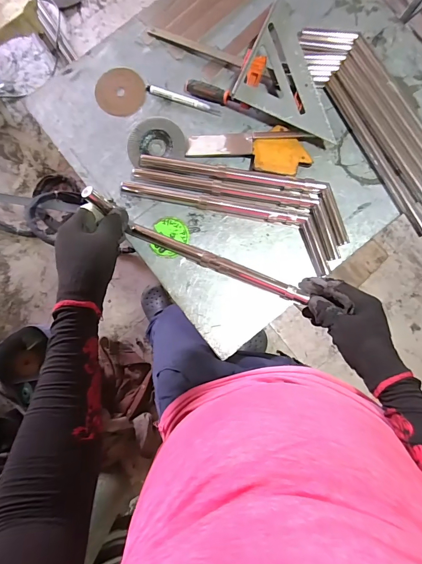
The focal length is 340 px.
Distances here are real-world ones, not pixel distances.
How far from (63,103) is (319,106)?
1.396 feet

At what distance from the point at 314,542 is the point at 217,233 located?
42.0 centimetres

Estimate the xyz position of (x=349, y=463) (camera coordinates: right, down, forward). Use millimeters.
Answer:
(114, 150, 279)

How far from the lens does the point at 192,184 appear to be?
21.71 inches

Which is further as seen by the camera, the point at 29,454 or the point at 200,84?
the point at 200,84

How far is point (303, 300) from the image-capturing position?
0.52 metres

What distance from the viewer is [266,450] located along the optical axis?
0.943 feet

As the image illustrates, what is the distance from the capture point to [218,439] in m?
0.32

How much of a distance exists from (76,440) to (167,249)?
29.6 centimetres

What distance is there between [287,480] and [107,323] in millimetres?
1343

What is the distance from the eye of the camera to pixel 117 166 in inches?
22.04

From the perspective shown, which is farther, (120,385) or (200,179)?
(120,385)

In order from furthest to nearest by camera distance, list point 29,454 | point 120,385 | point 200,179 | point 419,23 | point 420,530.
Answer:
point 419,23 → point 120,385 → point 200,179 → point 29,454 → point 420,530

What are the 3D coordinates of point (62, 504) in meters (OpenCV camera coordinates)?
(-0.141, 0.212, 0.325)

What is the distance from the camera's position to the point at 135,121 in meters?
0.57

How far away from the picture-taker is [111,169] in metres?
0.56

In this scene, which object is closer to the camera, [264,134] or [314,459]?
[314,459]

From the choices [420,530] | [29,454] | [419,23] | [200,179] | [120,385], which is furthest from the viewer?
[419,23]

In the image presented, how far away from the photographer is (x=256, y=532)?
219mm

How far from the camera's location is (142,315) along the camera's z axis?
1.42 m

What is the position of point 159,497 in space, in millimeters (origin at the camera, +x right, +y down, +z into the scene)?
(-47, 197, 311)

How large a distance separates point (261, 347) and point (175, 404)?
88.5 centimetres

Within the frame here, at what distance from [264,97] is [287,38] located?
0.336ft
